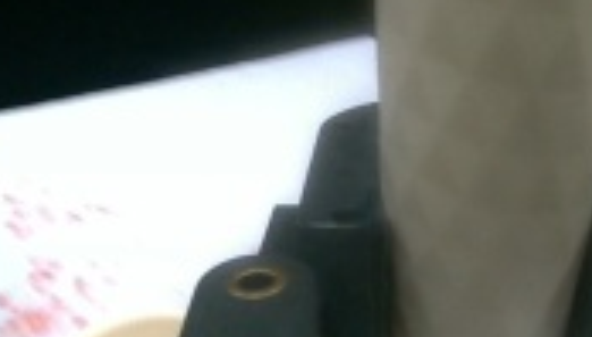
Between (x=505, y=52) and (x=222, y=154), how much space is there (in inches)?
14.59

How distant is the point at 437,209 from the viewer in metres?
0.073

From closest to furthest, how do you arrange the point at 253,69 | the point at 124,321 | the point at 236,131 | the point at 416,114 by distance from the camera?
1. the point at 416,114
2. the point at 124,321
3. the point at 236,131
4. the point at 253,69

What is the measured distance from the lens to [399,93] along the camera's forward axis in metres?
0.070

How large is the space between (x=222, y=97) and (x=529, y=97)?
434mm

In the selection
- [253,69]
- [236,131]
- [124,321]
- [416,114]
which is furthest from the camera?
[253,69]

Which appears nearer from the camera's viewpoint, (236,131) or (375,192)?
(375,192)

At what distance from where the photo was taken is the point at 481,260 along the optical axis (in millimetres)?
75

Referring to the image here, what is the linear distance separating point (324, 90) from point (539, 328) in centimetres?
43.2

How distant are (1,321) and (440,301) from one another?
0.875ft

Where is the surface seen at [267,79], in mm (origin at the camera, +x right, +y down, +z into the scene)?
(-18, -61, 518)

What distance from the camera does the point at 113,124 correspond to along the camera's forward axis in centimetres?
45.4

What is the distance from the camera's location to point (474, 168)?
0.068m

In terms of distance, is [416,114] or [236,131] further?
[236,131]

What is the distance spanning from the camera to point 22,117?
459mm

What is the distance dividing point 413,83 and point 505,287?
0.025m

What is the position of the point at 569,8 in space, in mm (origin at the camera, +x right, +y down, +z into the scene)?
(23, -13, 58)

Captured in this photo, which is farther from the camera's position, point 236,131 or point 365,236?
point 236,131

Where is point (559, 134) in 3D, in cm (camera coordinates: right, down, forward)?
(2.4, -0.3, 6.6)

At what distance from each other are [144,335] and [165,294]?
36 millimetres

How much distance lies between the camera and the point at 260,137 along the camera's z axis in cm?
44.7

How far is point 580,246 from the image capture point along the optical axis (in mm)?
77

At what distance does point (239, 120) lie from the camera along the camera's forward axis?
1.519ft
